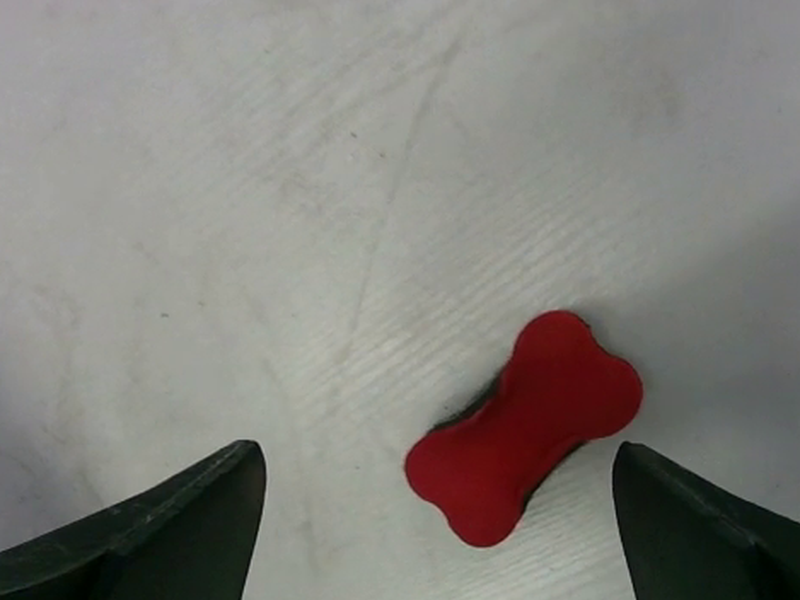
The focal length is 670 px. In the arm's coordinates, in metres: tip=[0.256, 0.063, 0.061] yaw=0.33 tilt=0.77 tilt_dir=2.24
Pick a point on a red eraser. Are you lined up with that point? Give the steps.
Red eraser: at (562, 394)
Where the gripper would land if lowered straight down: (481, 401)
Error right in the image ≈ 0.024 m
Error up in the image ≈ 0.005 m
Image right, in the arm's axes = (cos(yaw), sin(yaw)) = (cos(0.33), sin(0.33)) = (0.946, 0.324)
Image up, in the arm's axes = (-sin(yaw), cos(yaw)) = (-0.324, 0.946)
Move = error right × image right + error up × image up = 0.024 × (0.946, 0.324) + 0.005 × (-0.324, 0.946) = (0.021, 0.013) m
Target = tip + move = (0.256, 0.063) + (0.021, 0.013) = (0.277, 0.076) m
Length of the move = √(0.021² + 0.013²) = 0.025 m
Lined up (within 0.02 m)? 0.025 ≥ 0.02, so no
